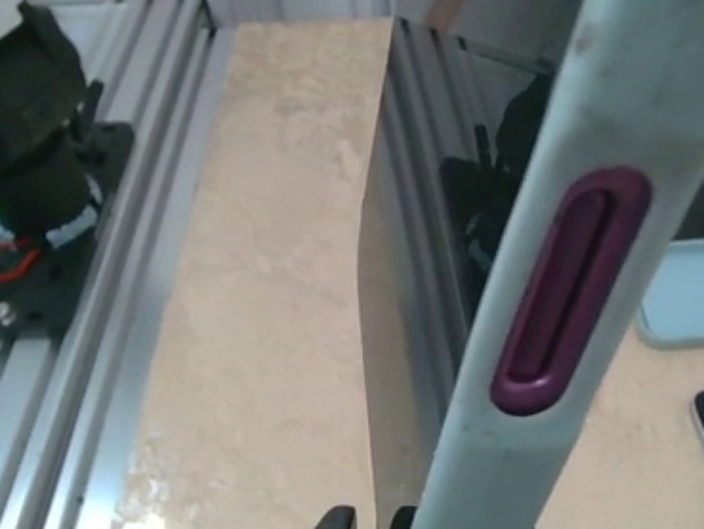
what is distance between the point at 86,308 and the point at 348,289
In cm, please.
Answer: 16.3
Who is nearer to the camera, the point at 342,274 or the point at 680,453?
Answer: point at 680,453
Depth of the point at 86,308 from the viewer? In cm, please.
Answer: 48.1
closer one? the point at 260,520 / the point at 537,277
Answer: point at 537,277
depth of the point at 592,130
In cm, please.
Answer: 4.9
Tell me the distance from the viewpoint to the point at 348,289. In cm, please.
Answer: 47.0
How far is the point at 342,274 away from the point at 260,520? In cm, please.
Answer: 16.5
